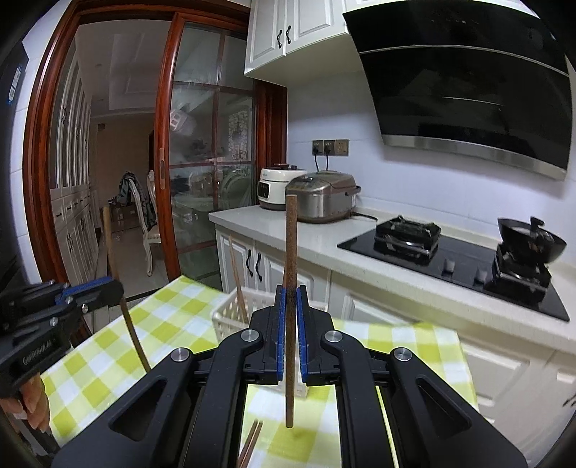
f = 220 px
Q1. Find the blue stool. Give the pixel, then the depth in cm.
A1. can't see any blue stool

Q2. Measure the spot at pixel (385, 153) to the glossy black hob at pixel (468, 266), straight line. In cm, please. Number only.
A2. 70.7

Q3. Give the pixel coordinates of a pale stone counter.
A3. (324, 234)

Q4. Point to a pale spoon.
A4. not found

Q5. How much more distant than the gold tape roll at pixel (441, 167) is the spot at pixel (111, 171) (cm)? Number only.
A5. gold tape roll not found

